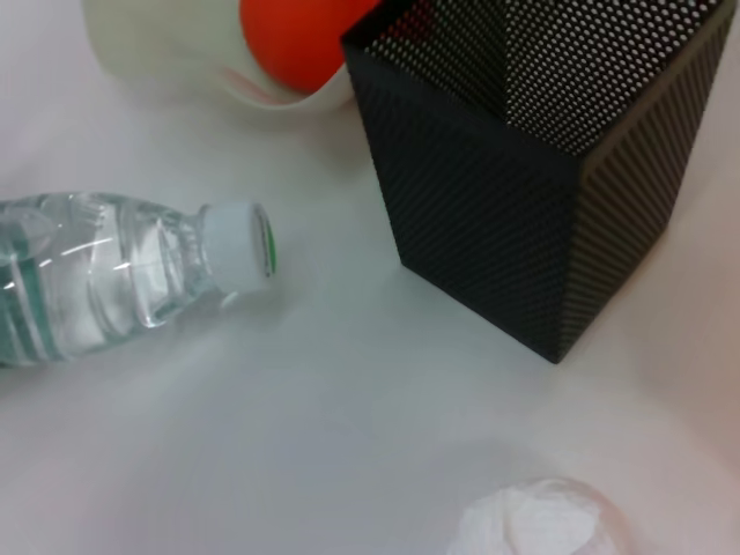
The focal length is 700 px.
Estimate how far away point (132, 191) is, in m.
0.32
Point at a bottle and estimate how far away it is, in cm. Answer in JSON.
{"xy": [105, 289], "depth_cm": 24.4}
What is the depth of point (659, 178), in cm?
20.7
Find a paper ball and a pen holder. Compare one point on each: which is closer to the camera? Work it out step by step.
Paper ball: pixel (539, 525), depth ≈ 21.7 cm
Pen holder: pixel (544, 195), depth ≈ 16.6 cm
Compare the depths: 16.6 < 21.7
Closer to the camera: pen holder
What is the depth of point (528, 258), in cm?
19.5
